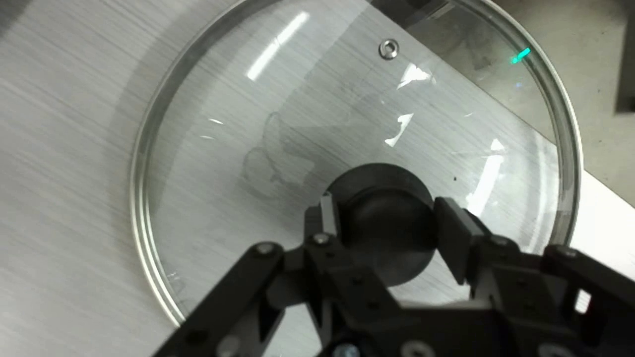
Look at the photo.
(1) From this vantage point, how far off is pixel (17,37)? I need it in centimeters. Number only.
Solution: 19
(2) From this vantage point, how far off is pixel (271,309)? I need it in centimeters. Number only.
Solution: 12
(3) From this vantage point, how far off is pixel (407,203)? I need it in centimeters. Number only.
Solution: 15
(4) From this vantage point, how far off is pixel (433,143)? I need it in centimeters. Number only.
Solution: 22
(5) From this vantage point, how far off is pixel (44,277)? I need it in centimeters. Number only.
Solution: 21
(6) From this vantage point, how far off is pixel (324,274)? I need it in centimeters. Number only.
Solution: 10
(7) please estimate depth for pixel (477,154)
I need it in centimeters. Number only.
Solution: 22
